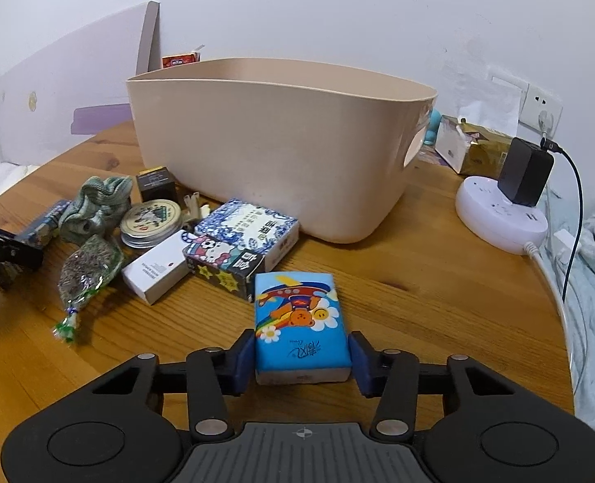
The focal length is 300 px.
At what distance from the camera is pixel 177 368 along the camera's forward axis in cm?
8.7

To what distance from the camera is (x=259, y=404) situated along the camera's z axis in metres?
0.140

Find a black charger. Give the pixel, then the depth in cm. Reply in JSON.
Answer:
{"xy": [525, 172], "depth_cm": 25.6}

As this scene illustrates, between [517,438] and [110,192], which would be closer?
[517,438]

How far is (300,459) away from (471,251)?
0.266 m

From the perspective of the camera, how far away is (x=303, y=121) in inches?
7.50

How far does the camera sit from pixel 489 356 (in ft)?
0.536

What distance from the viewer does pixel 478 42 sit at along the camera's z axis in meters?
0.444

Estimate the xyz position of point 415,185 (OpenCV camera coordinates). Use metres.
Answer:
(0.144, -0.071, 0.352)

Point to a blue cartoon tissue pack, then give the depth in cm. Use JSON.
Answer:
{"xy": [298, 315], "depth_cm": 13.7}

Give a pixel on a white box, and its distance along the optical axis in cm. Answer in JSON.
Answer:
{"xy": [158, 270], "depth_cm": 18.8}

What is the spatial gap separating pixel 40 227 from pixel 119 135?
327 millimetres

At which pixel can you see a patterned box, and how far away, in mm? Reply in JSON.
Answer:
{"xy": [246, 232], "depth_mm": 216}

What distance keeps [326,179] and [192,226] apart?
114 mm

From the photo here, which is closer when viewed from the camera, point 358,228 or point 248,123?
point 248,123

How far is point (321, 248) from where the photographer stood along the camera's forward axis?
0.798 feet

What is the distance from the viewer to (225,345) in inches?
6.57

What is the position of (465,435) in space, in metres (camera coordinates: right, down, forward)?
(0.035, 0.039, 0.046)

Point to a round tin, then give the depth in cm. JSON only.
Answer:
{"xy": [150, 221], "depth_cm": 22.6}

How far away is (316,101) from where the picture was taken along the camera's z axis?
17.7 centimetres

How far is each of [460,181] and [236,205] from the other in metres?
0.314

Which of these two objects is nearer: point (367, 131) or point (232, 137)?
point (367, 131)

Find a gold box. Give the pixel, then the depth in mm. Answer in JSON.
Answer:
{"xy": [470, 152], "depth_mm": 372}
